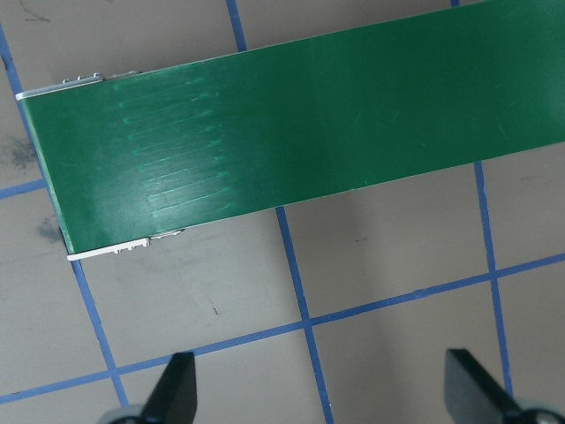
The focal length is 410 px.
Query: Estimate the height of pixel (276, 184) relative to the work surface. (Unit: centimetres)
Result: 6.9
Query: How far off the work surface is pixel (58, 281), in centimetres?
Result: 0.0
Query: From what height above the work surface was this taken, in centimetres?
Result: 46.8
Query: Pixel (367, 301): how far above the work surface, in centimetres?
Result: 0.0
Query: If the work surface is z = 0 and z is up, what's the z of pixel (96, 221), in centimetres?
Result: 7.0
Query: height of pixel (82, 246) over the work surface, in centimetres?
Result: 7.1
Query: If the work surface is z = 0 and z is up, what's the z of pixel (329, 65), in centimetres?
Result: 6.5
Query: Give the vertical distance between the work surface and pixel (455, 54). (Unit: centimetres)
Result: 6.6
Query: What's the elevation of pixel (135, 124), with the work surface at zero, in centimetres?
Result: 6.7
